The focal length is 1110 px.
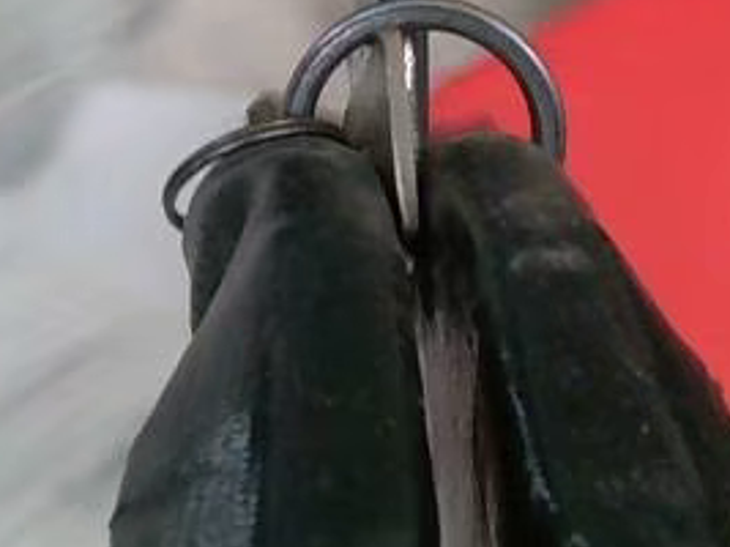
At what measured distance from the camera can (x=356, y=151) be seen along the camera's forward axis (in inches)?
3.45

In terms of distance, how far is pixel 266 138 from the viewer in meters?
0.09

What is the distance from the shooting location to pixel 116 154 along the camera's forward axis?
2.961 feet

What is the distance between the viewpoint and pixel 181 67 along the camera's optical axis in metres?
0.94

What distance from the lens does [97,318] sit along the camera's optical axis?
0.84 metres

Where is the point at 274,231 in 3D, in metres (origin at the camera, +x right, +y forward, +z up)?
(-0.006, 0.074, 0.003)

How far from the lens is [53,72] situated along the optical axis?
3.049ft

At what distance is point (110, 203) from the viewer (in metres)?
0.89

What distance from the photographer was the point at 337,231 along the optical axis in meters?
0.07

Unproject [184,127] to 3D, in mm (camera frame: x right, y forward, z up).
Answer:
(-152, 921, 123)

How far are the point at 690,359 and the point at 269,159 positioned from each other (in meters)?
0.04

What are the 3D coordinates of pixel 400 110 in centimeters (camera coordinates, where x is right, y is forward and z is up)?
(0.3, 9.3, 1.4)

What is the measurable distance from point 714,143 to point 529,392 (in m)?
0.40

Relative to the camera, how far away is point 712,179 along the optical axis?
0.43 meters

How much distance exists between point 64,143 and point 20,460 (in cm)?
26.0
